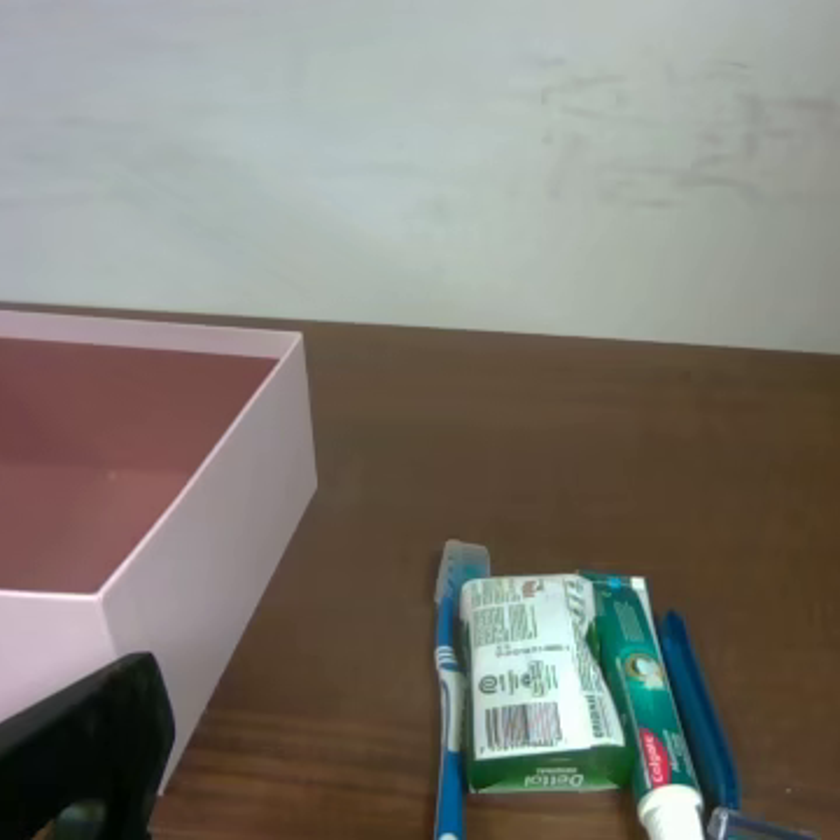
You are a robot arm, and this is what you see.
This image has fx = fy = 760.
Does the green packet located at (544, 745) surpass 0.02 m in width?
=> yes
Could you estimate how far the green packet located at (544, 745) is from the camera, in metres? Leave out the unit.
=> 0.251
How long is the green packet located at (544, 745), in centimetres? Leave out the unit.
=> 8.4
